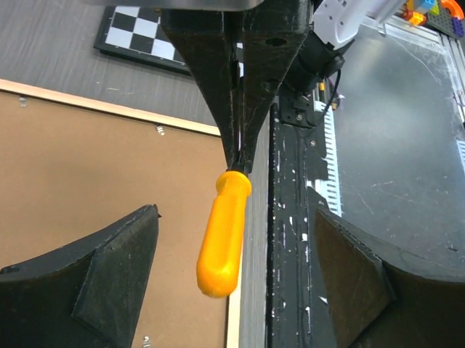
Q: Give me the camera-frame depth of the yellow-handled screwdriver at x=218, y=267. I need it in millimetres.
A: The camera is 111 millimetres from the yellow-handled screwdriver at x=218, y=267.
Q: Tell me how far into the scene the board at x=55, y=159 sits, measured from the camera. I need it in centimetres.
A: Its depth is about 41 centimetres.
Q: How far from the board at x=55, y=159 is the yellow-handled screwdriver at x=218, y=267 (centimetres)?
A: The distance is about 39 centimetres.
